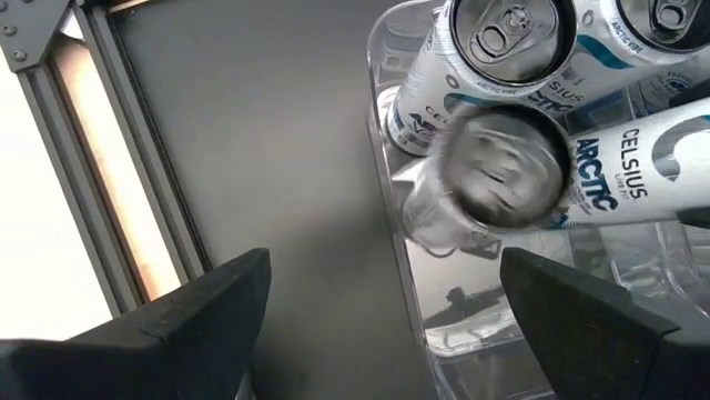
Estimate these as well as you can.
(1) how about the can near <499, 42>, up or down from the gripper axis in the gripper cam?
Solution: Up
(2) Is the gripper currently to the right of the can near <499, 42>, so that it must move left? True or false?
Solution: False
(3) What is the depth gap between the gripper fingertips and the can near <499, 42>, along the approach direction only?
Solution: 6.7 cm
